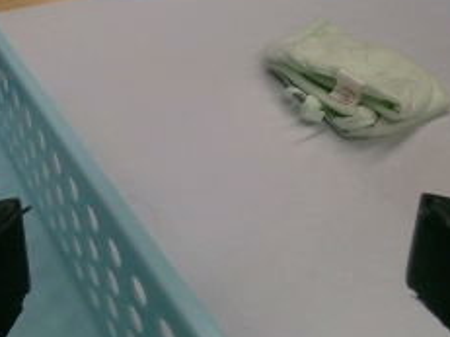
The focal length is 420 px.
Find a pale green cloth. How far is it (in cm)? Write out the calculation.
Location: (361, 86)
Edges: (267, 49), (428, 120)
Apparent size = √((428 - 267)² + (120 - 49)²) = 176 px
True size ≈ 12.8 cm
Depth = focal length · true size / apparent size = 420 · 12.8 / 176 = 30.5 cm
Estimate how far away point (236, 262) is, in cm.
21.2
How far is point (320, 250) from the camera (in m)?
0.22
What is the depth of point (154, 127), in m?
0.28
